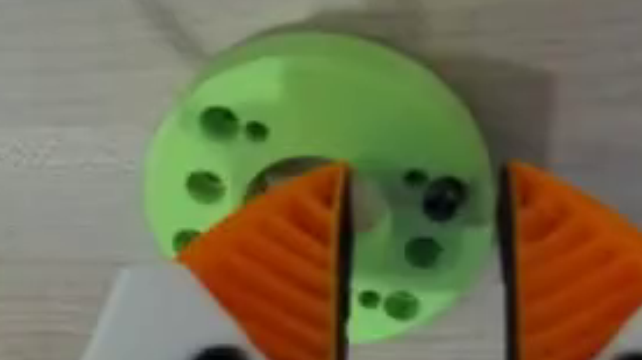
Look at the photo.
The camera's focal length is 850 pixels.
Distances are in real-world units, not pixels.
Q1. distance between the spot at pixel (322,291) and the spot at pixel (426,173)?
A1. Approx. 69 mm

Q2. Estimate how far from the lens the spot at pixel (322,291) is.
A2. Approx. 146 mm

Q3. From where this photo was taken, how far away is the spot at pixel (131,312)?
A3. Approx. 138 mm

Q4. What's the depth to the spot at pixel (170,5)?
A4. Approx. 213 mm

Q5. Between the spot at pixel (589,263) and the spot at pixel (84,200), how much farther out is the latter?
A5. Approx. 102 mm

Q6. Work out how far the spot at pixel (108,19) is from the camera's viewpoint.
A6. Approx. 218 mm

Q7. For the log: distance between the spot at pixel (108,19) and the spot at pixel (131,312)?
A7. Approx. 103 mm

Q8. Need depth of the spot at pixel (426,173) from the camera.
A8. Approx. 206 mm

